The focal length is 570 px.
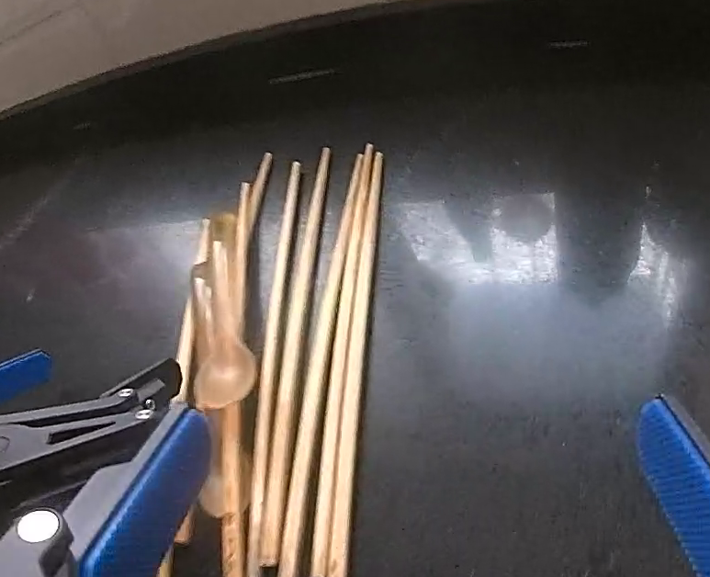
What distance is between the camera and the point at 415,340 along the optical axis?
252mm

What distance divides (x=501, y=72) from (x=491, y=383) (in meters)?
0.215

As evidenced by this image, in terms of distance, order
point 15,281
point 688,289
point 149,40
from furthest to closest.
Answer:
1. point 149,40
2. point 15,281
3. point 688,289

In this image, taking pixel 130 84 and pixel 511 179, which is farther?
pixel 130 84

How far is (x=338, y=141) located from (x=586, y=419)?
0.226m

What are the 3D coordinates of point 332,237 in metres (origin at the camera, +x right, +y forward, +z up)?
(-0.012, 0.303, 0.027)

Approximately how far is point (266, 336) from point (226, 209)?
4.25 inches

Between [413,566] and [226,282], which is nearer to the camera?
[413,566]

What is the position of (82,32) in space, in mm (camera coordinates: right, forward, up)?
(-250, 423, 219)

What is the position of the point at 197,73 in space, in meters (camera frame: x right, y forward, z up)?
(-0.132, 0.425, 0.172)

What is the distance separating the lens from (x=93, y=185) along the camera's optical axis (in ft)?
1.378

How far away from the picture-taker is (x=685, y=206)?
0.793ft

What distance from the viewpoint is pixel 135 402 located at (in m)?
0.212

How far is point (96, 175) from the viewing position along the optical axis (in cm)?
42.7

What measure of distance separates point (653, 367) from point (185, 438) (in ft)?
0.606

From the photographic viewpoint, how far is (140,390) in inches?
8.99

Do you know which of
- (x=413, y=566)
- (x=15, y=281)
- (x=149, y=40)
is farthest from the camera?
(x=149, y=40)

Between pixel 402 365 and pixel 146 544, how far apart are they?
172mm

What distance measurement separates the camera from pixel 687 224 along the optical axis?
0.236 m

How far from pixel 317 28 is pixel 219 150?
11.2 centimetres

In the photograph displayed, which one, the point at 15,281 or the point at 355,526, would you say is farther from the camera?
the point at 15,281

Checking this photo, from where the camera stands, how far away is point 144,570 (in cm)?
8.3

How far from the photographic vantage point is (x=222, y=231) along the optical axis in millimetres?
317
